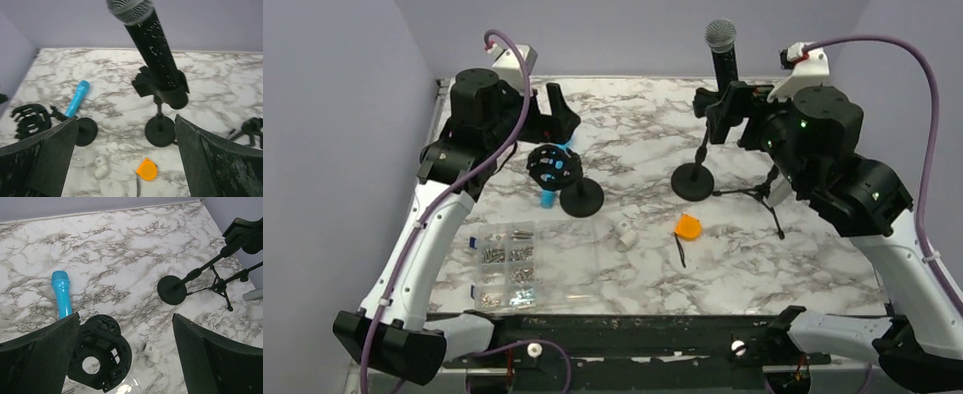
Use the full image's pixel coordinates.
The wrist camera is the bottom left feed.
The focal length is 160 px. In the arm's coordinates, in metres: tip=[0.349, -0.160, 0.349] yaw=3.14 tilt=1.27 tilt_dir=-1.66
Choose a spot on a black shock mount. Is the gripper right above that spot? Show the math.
Black shock mount: at (101, 353)
Going straight down, the gripper lands at: (108, 335)
Gap right in the picture: about -0.006 m
Gap up in the picture: about -0.024 m
Picture right, in the arm's axes = (cos(yaw), sin(yaw)) = (cos(3.14), sin(3.14)) = (-1.000, 0.002)
Picture up, in the arm's axes = (-sin(yaw), cos(yaw)) = (-0.002, -1.000)
Move = gap right * picture right + gap up * picture up = -0.006 * (-1.000, 0.002) + (-0.024) * (-0.002, -1.000) = (0.006, 0.024) m
Goal = tip + move = (0.349, -0.160) + (0.006, 0.024) = (0.355, -0.136) m
Length of the move = sqrt(0.006^2 + 0.024^2) = 0.025 m
Lined up (within 0.02 m)? 0.025 >= 0.02, so no
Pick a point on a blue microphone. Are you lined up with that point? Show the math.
Blue microphone: at (62, 293)
Going straight down, the gripper lands at: (108, 335)
Gap right in the picture: about -0.105 m
Gap up in the picture: about 0.130 m
Picture right, in the arm's axes = (cos(yaw), sin(yaw)) = (cos(3.14), sin(3.14)) = (-1.000, 0.002)
Picture up, in the arm's axes = (-sin(yaw), cos(yaw)) = (-0.002, -1.000)
Move = gap right * picture right + gap up * picture up = -0.105 * (-1.000, 0.002) + 0.130 * (-0.002, -1.000) = (0.105, -0.130) m
Goal = tip + move = (0.349, -0.160) + (0.105, -0.130) = (0.454, -0.290) m
Length of the move = sqrt(0.105^2 + (-0.130)^2) = 0.167 m
Lined up (within 0.02 m)? 0.167 >= 0.02, so no
